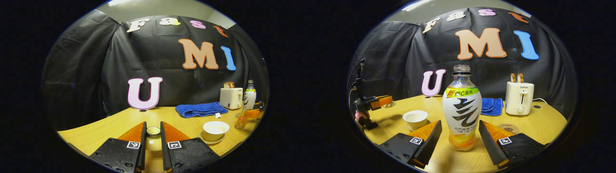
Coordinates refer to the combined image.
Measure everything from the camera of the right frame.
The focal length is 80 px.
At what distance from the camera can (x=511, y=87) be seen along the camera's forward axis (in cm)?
28.7

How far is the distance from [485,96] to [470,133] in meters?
0.536

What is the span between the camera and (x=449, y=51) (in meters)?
0.650

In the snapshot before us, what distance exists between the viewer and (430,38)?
0.697 m

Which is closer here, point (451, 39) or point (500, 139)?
point (500, 139)

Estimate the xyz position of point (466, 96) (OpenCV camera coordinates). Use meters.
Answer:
(0.005, 0.012, 0.093)

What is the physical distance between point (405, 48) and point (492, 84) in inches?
46.17

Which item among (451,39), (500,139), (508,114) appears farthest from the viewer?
(451,39)

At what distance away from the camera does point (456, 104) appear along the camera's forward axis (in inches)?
3.66

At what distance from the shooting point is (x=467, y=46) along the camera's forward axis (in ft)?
1.854

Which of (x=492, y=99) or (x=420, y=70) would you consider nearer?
(x=492, y=99)

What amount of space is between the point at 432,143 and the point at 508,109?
342 millimetres

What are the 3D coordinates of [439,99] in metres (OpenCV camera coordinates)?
(-0.195, 0.100, 0.633)

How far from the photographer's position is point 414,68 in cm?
81.5

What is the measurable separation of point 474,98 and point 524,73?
59.9 cm

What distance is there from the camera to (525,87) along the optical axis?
24.1 centimetres

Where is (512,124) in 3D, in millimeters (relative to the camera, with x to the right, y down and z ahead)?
(194, 156, 223)

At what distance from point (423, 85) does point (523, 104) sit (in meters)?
0.908

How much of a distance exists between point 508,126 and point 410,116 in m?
0.352

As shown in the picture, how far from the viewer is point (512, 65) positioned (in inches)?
18.81

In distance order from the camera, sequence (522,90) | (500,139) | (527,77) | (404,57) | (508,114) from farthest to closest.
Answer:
(404,57)
(527,77)
(508,114)
(522,90)
(500,139)

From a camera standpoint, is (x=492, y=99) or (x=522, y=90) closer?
(x=522, y=90)

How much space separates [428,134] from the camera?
85mm
